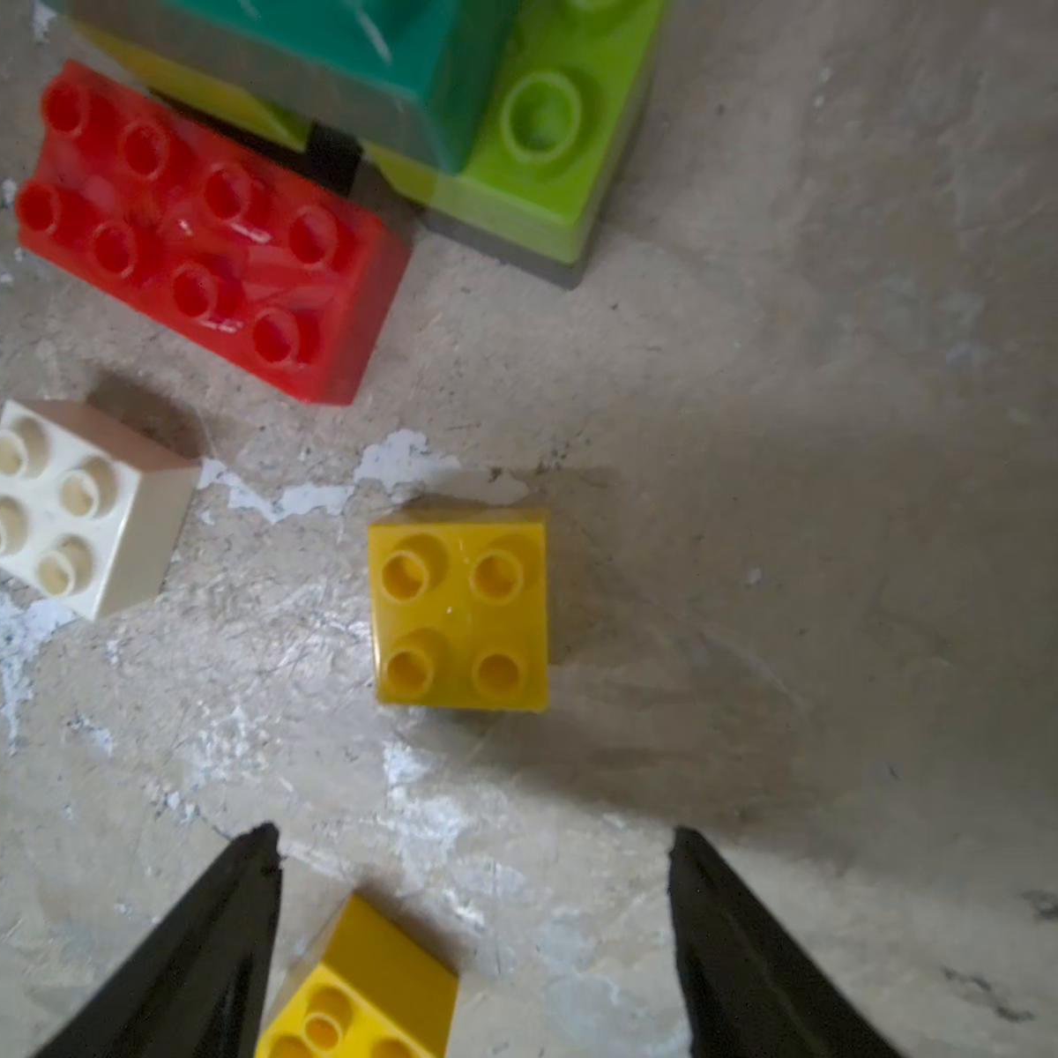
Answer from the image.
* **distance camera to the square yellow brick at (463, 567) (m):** 0.10
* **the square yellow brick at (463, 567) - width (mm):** 31
